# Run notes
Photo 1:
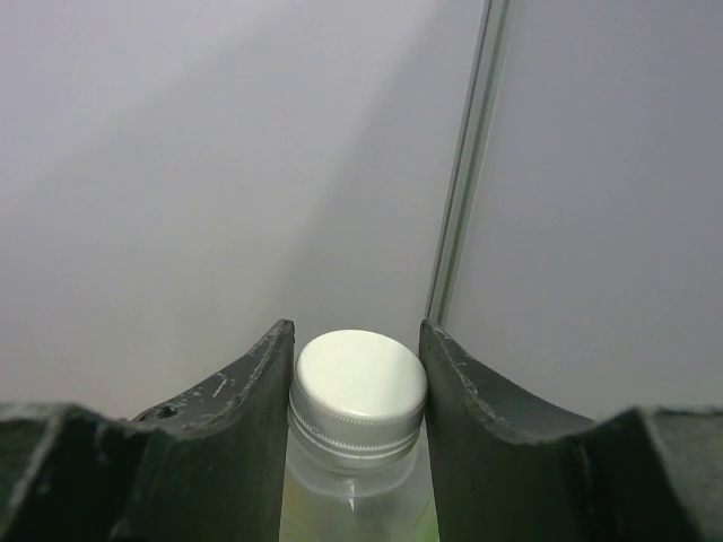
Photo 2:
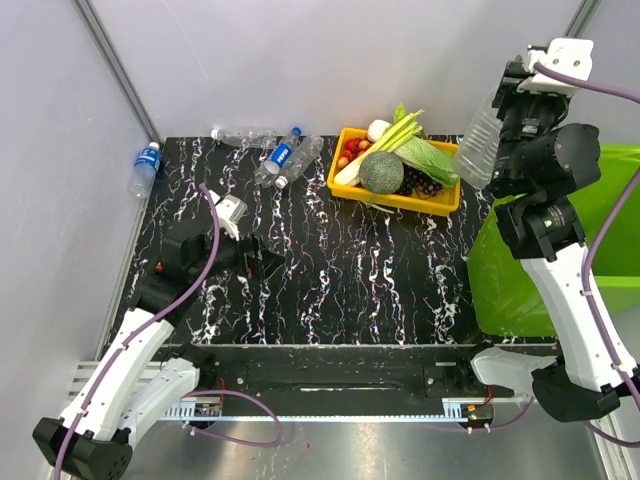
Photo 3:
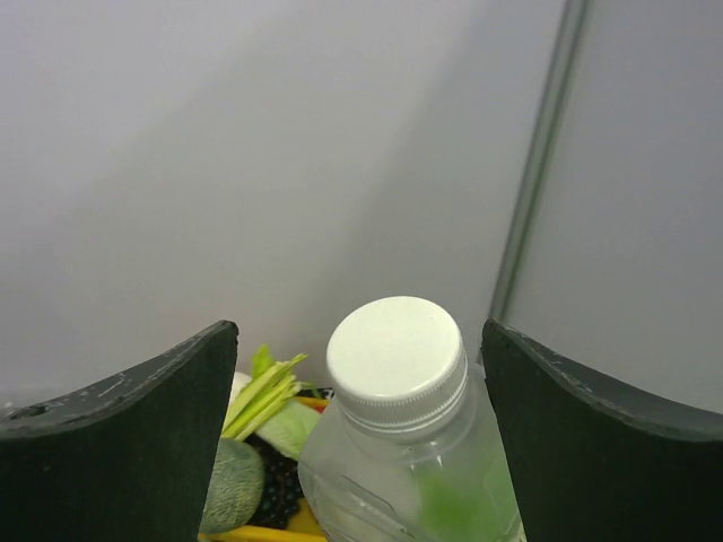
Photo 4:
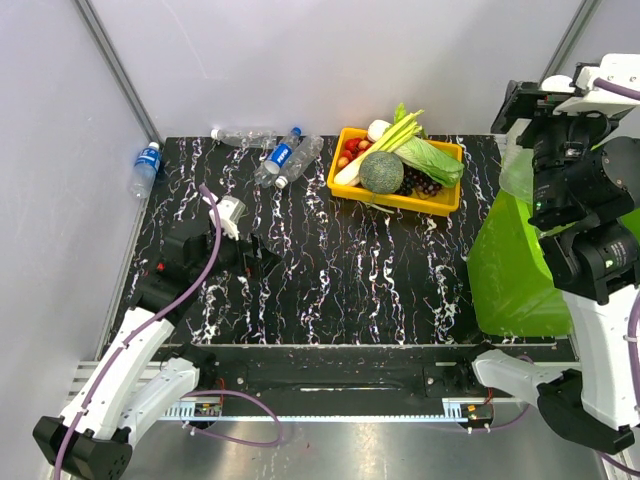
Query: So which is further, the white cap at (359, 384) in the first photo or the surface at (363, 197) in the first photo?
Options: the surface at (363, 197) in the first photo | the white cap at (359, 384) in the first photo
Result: the surface at (363, 197) in the first photo
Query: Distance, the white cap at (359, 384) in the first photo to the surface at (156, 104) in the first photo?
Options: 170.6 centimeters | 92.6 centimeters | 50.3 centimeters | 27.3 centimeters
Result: 50.3 centimeters
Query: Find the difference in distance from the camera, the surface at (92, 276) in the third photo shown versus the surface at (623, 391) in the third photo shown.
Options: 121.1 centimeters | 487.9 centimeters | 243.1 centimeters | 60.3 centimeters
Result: 60.3 centimeters
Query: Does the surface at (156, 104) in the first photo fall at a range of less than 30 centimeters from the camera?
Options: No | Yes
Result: No
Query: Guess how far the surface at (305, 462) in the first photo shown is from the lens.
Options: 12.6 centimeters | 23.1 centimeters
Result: 12.6 centimeters
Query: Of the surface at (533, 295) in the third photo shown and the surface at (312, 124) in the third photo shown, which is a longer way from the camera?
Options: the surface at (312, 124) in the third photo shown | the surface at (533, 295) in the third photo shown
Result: the surface at (533, 295) in the third photo shown
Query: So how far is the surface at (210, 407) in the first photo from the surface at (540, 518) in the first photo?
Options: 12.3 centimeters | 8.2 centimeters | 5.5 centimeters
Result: 5.5 centimeters
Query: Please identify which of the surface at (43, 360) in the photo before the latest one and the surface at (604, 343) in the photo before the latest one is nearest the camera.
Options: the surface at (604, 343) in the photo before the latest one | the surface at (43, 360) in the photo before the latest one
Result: the surface at (604, 343) in the photo before the latest one
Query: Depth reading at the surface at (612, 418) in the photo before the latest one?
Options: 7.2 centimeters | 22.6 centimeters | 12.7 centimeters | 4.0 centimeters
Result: 7.2 centimeters
